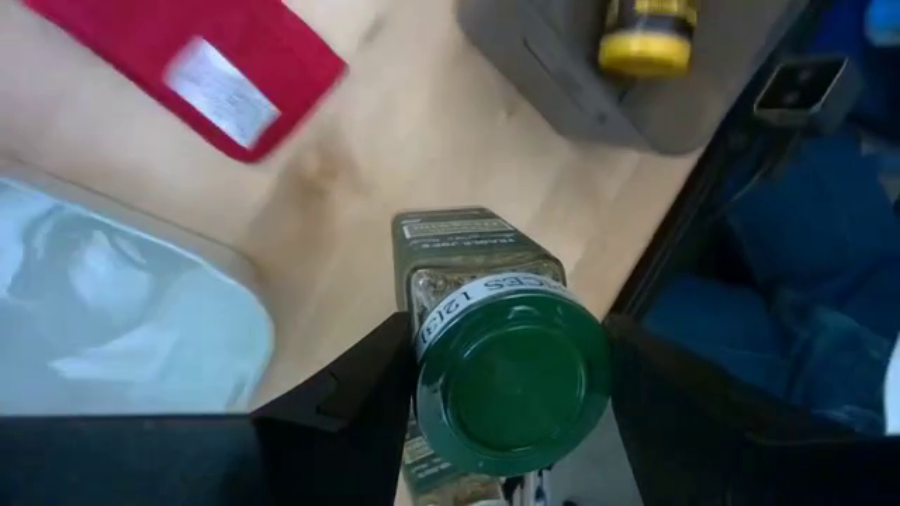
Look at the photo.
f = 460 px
<question>What width must the gripper clear to close on the green lid, in centimeters? Answer in JSON.</question>
<answer>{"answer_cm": 4.2}</answer>
<question>Along the viewing direction, how far away is the green lid, in centimeters? Answer in JSON.</question>
<answer>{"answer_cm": 9.0}</answer>
<question>how far the green lid located at (439,401) from the green-lidded jar located at (508,373)
[centimeters] Answer in JSON.</question>
<answer>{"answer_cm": 1.5}</answer>
